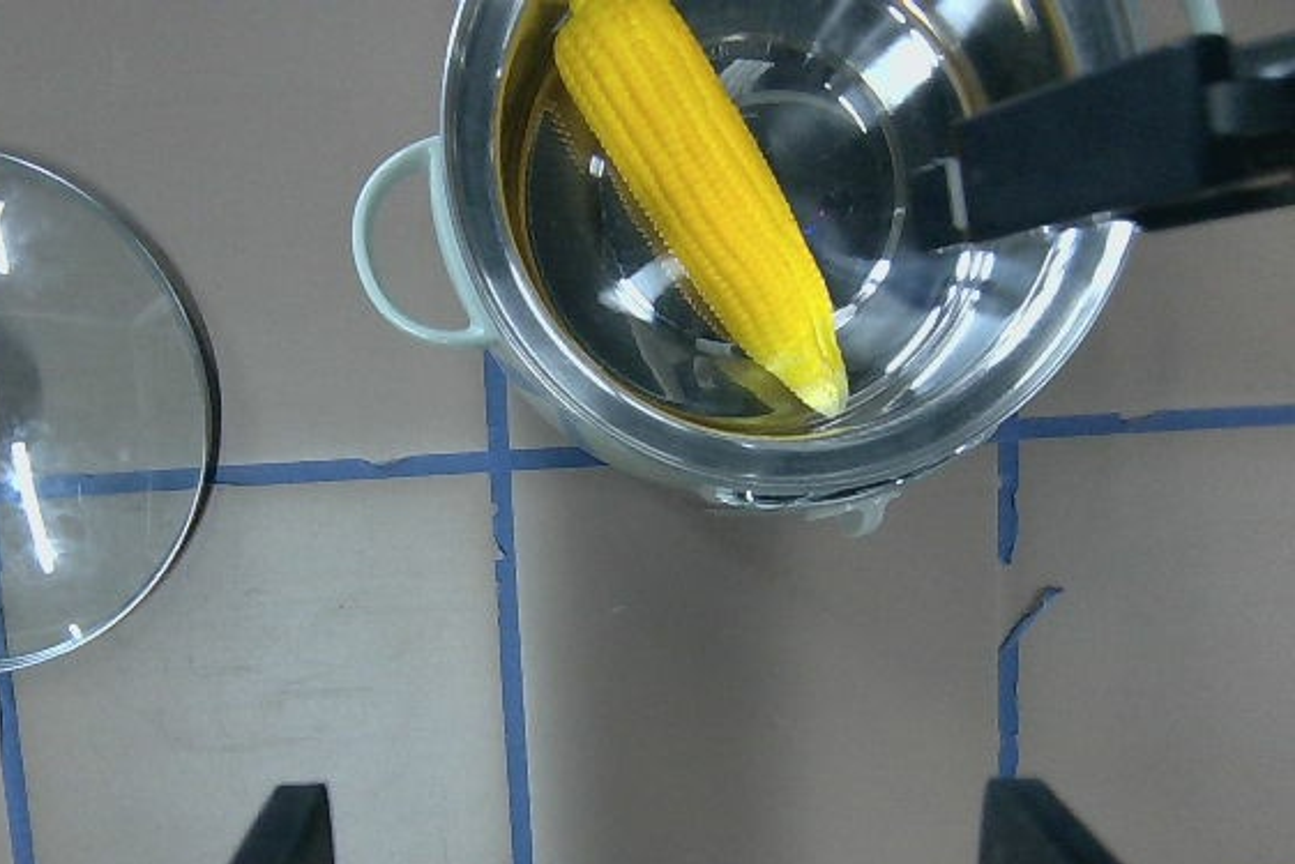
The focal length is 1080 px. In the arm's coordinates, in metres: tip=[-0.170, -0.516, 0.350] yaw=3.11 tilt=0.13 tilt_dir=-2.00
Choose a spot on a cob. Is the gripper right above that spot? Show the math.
Cob: pixel (641, 81)
Where the gripper would land: (581, 564)
Offset right in the image: about 0.021 m
Offset up in the image: about 0.189 m
Image right, in the arm's axes = (cos(yaw), sin(yaw)) = (cos(3.11), sin(3.11)) = (-1.000, 0.032)
Image up, in the arm's axes = (-sin(yaw), cos(yaw)) = (-0.032, -1.000)
Move = offset right * image right + offset up * image up = 0.021 * (-1.000, 0.032) + 0.189 * (-0.032, -1.000) = (-0.027, -0.188) m
Target = tip + move = (-0.170, -0.516) + (-0.027, -0.188) = (-0.197, -0.704) m
Distance to move = sqrt((-0.027)^2 + (-0.188)^2) = 0.190 m
Lined up (within 0.02 m)? 0.190 >= 0.02, so no
